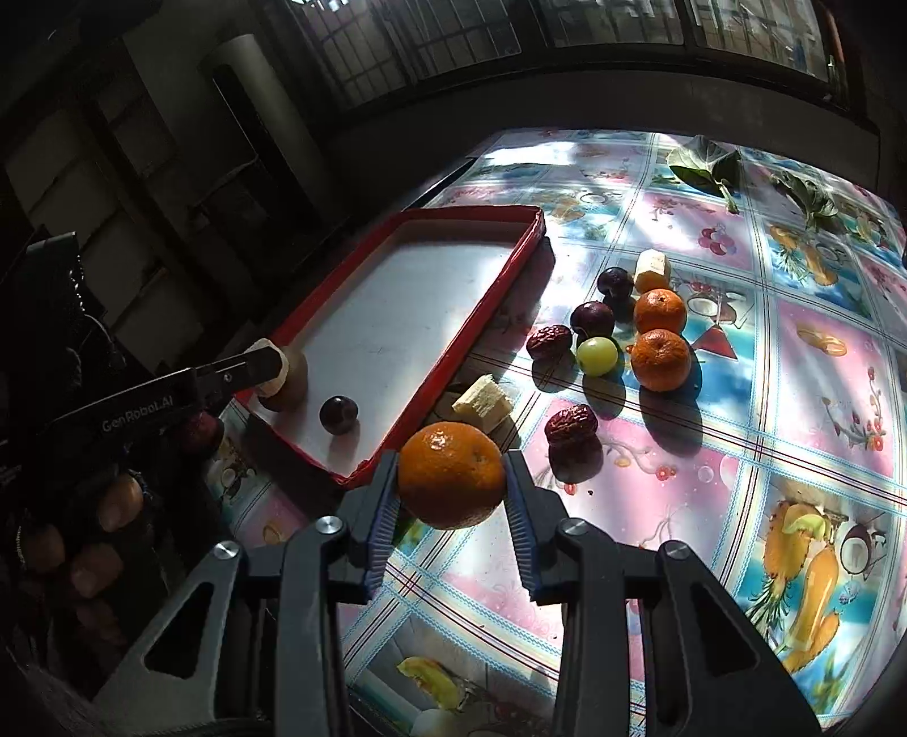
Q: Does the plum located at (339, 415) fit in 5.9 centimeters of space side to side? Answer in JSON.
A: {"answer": true}
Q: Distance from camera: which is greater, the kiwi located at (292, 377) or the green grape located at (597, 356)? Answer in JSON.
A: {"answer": "kiwi"}
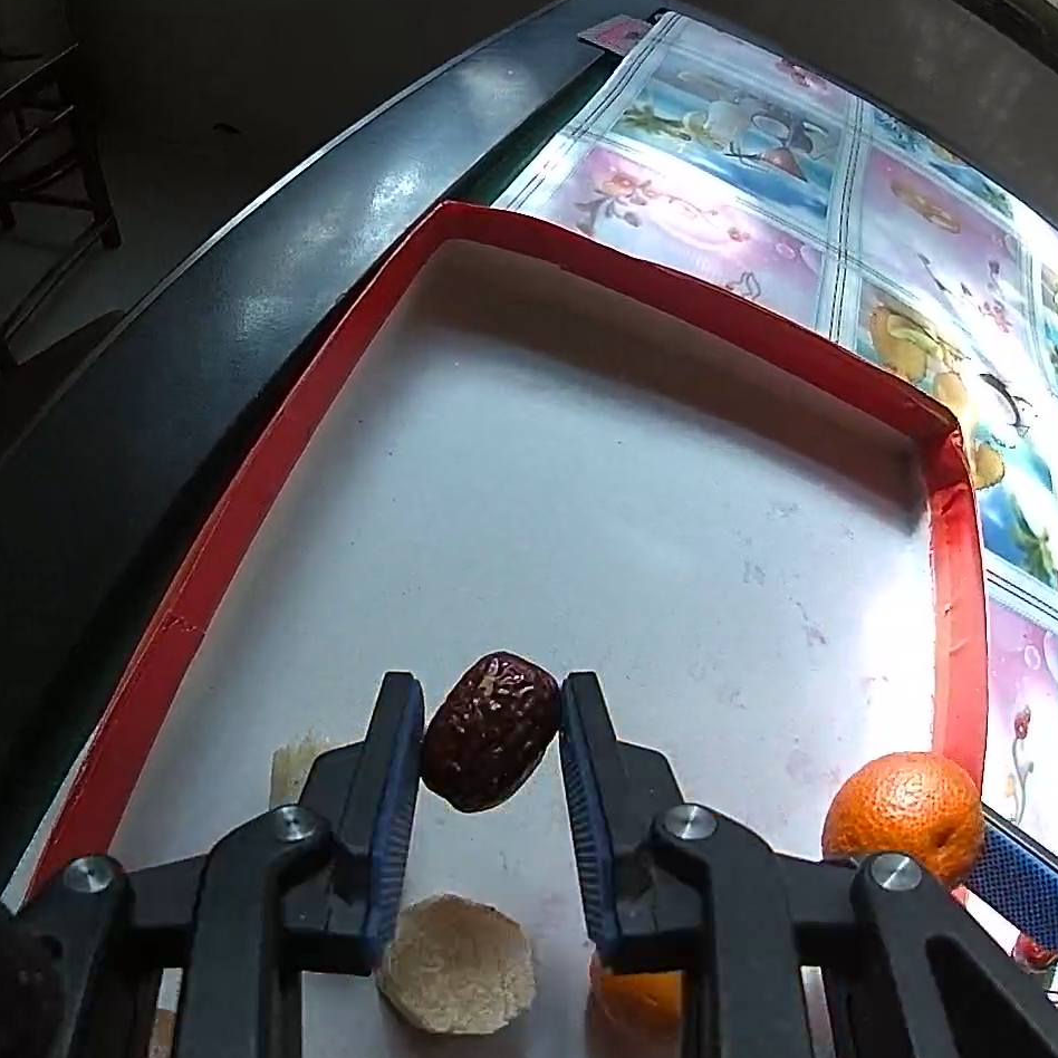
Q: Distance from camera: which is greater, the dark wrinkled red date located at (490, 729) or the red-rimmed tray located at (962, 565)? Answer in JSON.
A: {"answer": "red-rimmed tray"}
